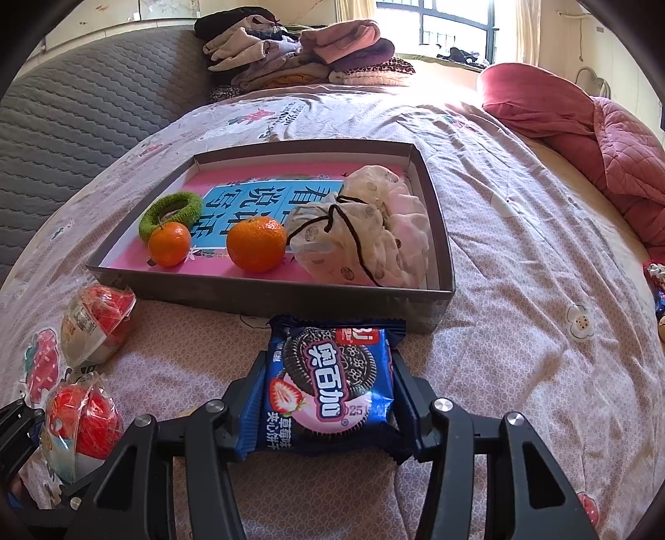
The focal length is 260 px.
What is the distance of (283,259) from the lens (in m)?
0.17

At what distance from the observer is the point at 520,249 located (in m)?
0.17

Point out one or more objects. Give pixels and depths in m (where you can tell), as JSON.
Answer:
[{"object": "grey tray", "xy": [270, 293], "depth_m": 0.132}, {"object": "grey padded headboard", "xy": [75, 112]}, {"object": "blue cookie packet", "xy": [331, 391], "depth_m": 0.092}, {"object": "drawstring pouch", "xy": [366, 233], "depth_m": 0.126}, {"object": "green hair ring", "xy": [171, 214]}, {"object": "pink quilt", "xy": [582, 125]}]

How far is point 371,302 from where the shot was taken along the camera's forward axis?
0.12 meters

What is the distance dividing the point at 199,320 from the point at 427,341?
0.469ft

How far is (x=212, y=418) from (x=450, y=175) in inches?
12.60

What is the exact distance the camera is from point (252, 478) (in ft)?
0.30

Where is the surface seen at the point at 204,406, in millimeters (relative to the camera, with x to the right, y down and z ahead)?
(-43, 40, 74)

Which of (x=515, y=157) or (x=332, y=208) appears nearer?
(x=332, y=208)

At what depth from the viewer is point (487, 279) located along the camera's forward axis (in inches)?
6.27

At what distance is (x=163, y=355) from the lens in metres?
0.13

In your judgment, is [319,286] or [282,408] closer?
[282,408]

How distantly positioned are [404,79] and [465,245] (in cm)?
111.8

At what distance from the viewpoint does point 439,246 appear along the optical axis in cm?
14.8

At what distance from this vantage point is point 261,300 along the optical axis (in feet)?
0.45

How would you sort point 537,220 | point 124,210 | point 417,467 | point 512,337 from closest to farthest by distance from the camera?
point 417,467
point 512,337
point 537,220
point 124,210

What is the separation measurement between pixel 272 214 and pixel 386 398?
183mm

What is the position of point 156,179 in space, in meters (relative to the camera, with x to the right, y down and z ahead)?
(-0.284, -0.182, 0.317)
